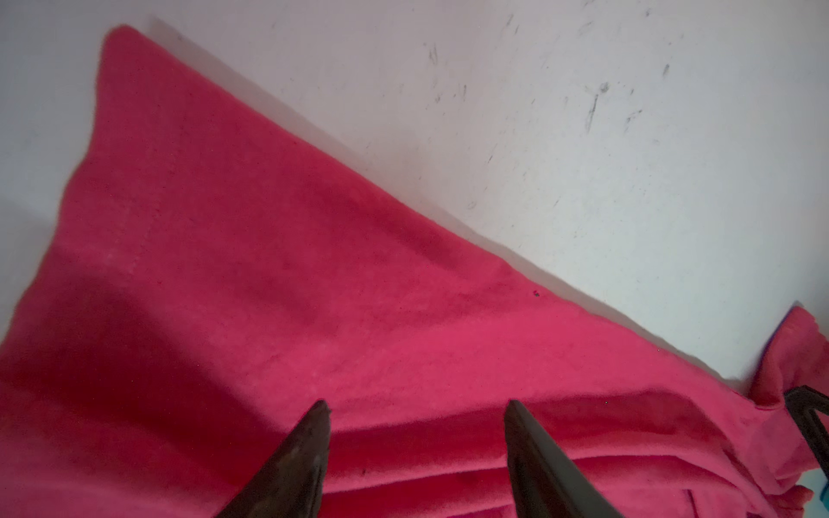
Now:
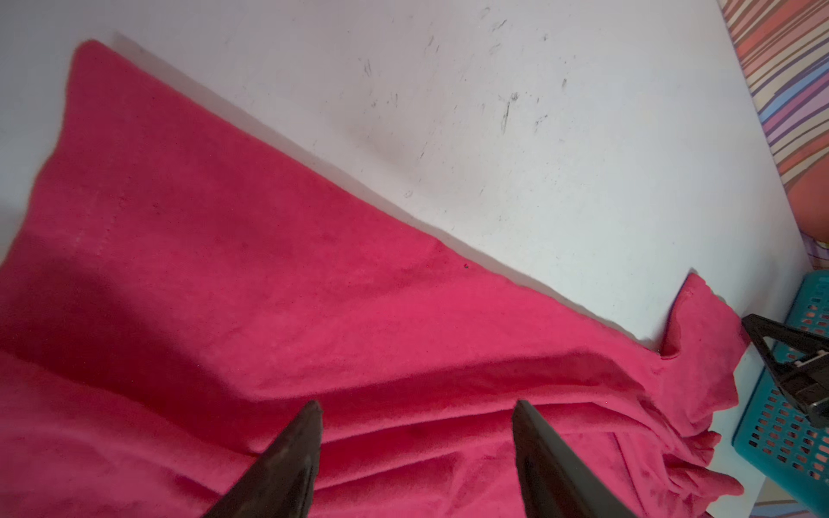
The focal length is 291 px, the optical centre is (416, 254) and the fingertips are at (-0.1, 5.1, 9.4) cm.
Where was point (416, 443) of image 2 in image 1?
[466, 493]
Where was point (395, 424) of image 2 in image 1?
[444, 472]
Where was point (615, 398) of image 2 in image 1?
[700, 452]
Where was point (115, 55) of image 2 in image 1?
[149, 43]
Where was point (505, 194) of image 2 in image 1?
[584, 206]
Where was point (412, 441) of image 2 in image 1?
[462, 490]
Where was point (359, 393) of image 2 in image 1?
[404, 431]
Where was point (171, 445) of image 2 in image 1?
[194, 493]
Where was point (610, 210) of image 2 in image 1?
[706, 226]
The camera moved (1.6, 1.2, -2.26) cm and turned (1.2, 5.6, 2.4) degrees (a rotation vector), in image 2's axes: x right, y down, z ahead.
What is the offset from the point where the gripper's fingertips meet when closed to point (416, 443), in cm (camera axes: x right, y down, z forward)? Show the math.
Match in image 1: (466, 493)
Lens distortion: small
With the camera's turn undone = (466, 493) rotated by (-1.2, -5.6, -2.4) degrees = (448, 498)
Parallax in y = 498 - 443 = 55 px
Pixels from centre = 498 - 254 = 244 px
Depth = (focal length · move down - pixels from centre · move ahead) / parallax = (291 · 1.2 - 244 · (-2.26)) / 55 = (349.2 - (-551.44)) / 55 = 900.64 / 55 = 16.4 cm
Right of the camera ≈ 0.0 cm
Down from the camera ≈ 10.0 cm
From the fingertips = (right, down, depth) - fingertips = (0.0, 10.0, 16.4) - (-0.1, 5.1, 9.4) = (0.1, 4.9, 7.0) cm
Would closing now pinch that exact spot? no
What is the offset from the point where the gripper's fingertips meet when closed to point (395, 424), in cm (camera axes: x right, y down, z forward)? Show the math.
Match in image 1: (444, 472)
Lens distortion: small
With the camera's turn undone = (444, 472) rotated by (-1.2, -5.6, -2.4) degrees = (425, 479)
Parallax in y = 479 - 424 = 55 px
Pixels from centre = 479 - 254 = 225 px
Depth = (focal length · move down - pixels from centre · move ahead) / parallax = (291 · 1.2 - 225 · (-2.26)) / 55 = (349.2 - (-508.5)) / 55 = 857.7 / 55 = 15.6 cm
Right of the camera ≈ -1.1 cm
Down from the camera ≈ 8.5 cm
From the fingertips = (right, down, depth) - fingertips = (-1.1, 8.5, 15.6) - (-0.1, 5.1, 9.4) = (-1.0, 3.4, 6.2) cm
Would closing now pinch that exact spot? no
